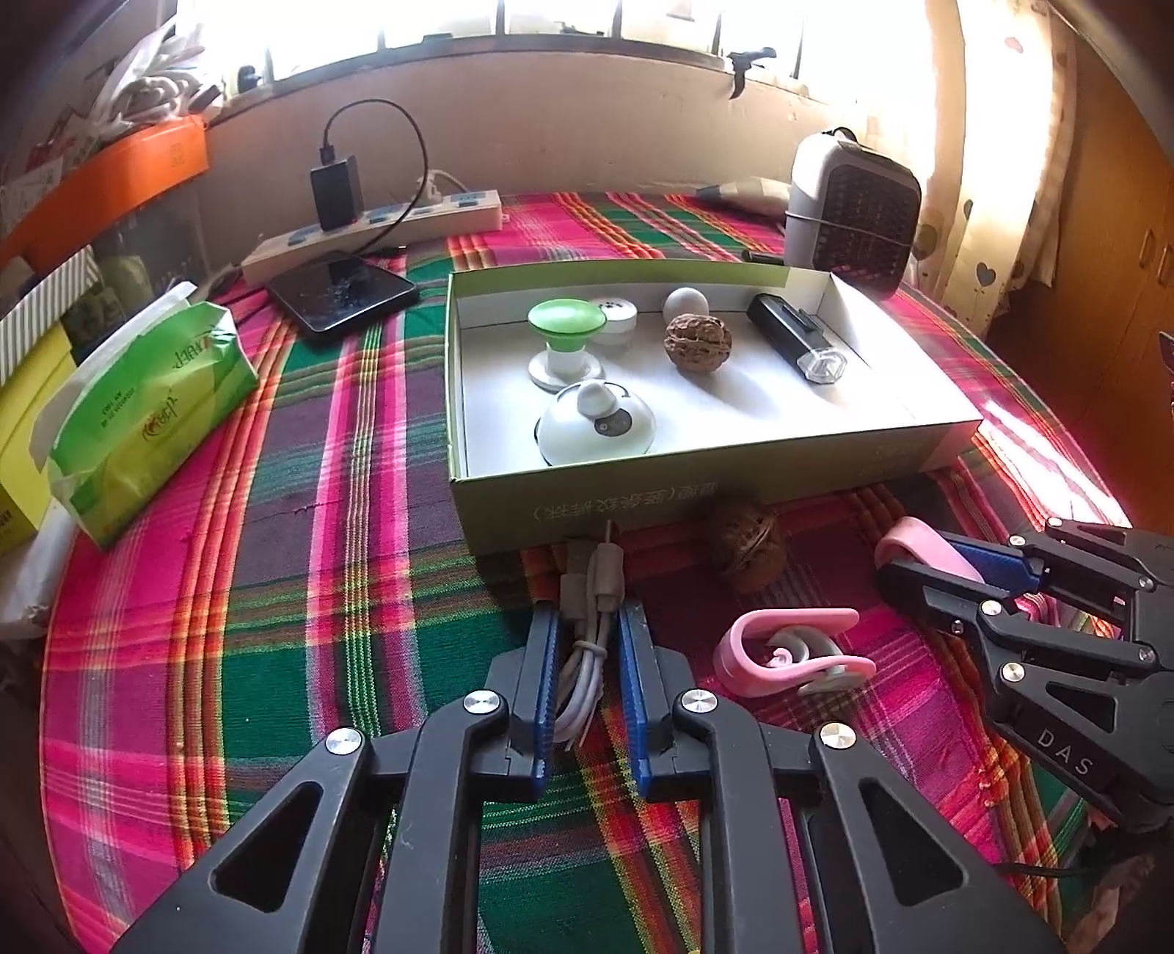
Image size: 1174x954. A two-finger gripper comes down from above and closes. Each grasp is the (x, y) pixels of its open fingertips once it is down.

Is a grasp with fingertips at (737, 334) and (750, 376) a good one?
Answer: No

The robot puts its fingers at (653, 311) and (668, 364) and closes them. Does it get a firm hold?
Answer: No

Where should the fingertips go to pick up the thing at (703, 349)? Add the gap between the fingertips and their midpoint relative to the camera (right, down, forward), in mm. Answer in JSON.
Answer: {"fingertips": [[649, 376], [735, 347]], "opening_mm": 60, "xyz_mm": [53, -67, 207]}

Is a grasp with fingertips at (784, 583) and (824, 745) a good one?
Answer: No

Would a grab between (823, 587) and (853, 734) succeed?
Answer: Yes

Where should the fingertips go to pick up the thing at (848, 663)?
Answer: [[670, 685], [867, 608]]

